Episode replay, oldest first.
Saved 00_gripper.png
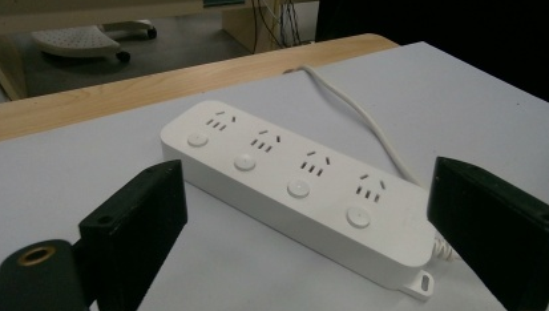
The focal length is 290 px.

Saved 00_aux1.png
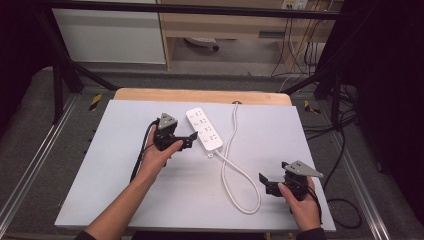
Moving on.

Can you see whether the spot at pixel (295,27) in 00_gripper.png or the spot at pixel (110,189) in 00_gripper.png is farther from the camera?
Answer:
The spot at pixel (295,27) in 00_gripper.png
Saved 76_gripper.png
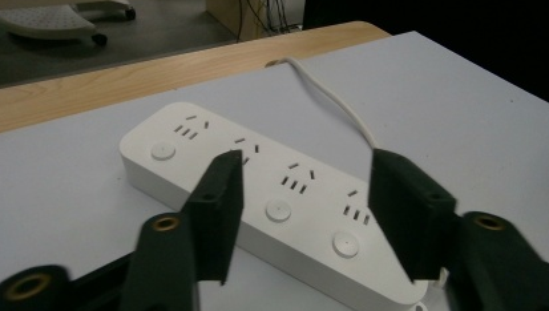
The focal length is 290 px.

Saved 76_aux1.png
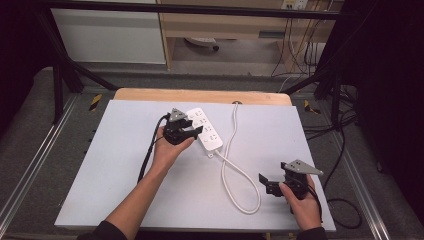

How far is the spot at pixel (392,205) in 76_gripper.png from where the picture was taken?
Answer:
Approx. 8.8 cm
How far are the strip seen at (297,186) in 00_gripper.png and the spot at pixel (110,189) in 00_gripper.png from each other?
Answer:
Approx. 13.9 cm
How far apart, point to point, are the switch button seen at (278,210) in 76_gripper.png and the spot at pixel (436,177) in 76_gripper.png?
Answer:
Approx. 15.8 cm
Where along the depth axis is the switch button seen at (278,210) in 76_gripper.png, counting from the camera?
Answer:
Approx. 16.6 cm
